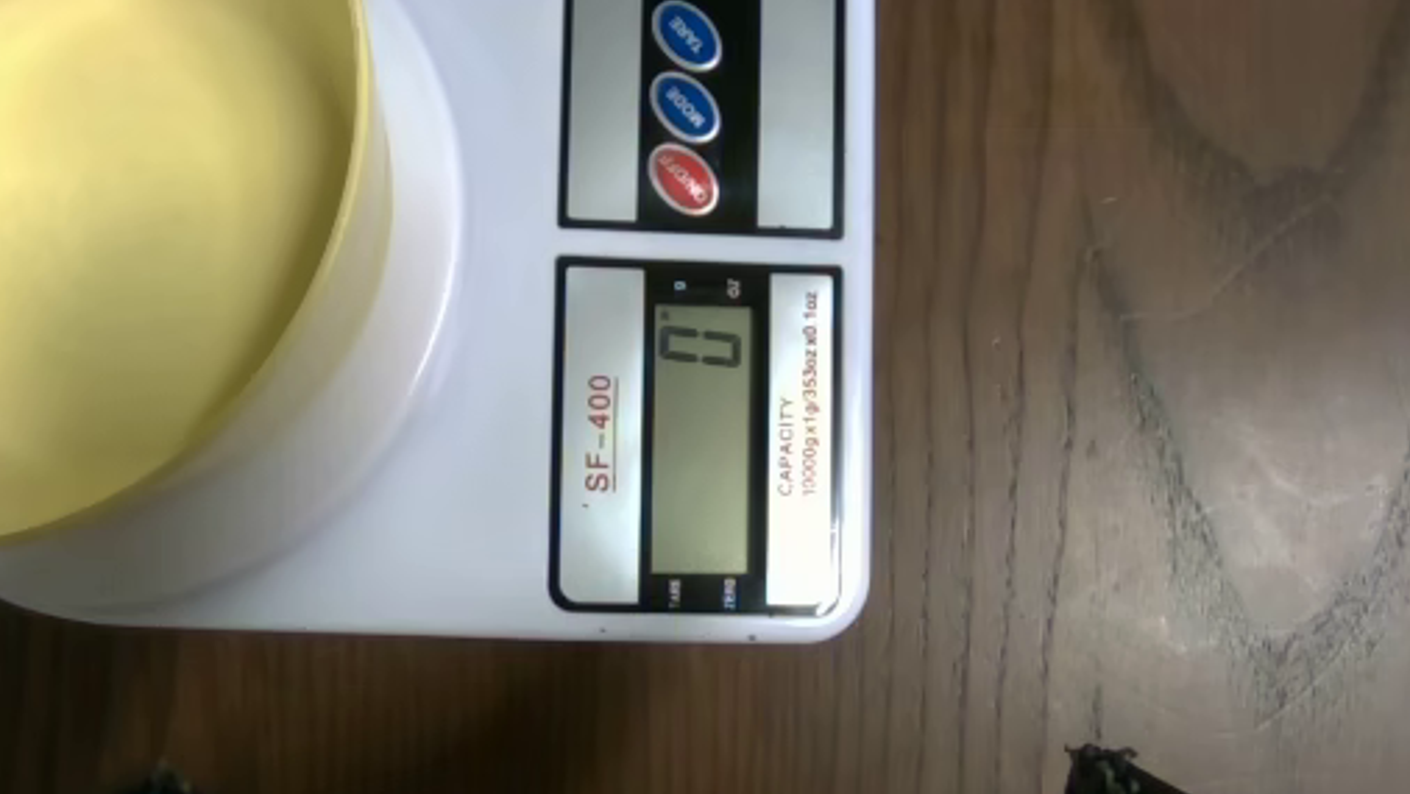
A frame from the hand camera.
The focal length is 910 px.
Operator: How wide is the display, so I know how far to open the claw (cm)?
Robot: 1.9 cm.
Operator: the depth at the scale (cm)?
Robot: 17.5 cm.
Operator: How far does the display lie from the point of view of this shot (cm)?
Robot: 17.6 cm.
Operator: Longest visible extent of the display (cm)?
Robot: 5.1 cm.
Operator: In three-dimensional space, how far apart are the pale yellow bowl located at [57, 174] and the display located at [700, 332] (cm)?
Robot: 12.0 cm.
